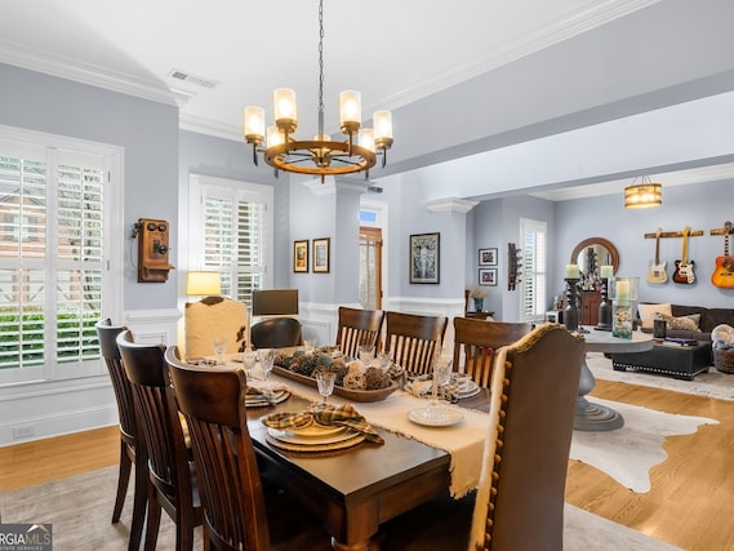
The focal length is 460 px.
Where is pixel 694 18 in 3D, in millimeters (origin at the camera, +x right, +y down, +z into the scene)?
(1714, -1342, 2337)

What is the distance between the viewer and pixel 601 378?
5463 millimetres

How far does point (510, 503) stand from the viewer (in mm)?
1140

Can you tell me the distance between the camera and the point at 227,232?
499cm

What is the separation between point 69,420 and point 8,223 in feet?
4.98

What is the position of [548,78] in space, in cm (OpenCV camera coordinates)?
(119, -129, 295)

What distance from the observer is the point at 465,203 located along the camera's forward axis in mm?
6295

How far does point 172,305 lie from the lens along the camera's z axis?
13.5ft

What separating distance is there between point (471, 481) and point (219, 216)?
424 centimetres

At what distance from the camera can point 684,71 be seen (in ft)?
7.79

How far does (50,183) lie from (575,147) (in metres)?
4.81

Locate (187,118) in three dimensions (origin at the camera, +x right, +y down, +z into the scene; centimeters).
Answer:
(-178, -157, 463)

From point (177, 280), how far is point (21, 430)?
5.08 ft

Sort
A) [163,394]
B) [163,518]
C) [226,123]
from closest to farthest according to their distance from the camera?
[163,394], [163,518], [226,123]

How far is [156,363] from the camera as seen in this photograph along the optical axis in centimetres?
145

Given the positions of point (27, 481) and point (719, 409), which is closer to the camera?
point (27, 481)

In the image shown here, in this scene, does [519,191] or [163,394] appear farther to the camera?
[519,191]

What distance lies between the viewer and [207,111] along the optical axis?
448 cm

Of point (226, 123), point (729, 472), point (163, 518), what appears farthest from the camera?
point (226, 123)

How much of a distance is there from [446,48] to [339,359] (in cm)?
229

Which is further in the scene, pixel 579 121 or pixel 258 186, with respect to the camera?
pixel 258 186

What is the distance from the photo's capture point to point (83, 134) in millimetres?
3644

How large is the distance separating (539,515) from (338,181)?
4.04 meters
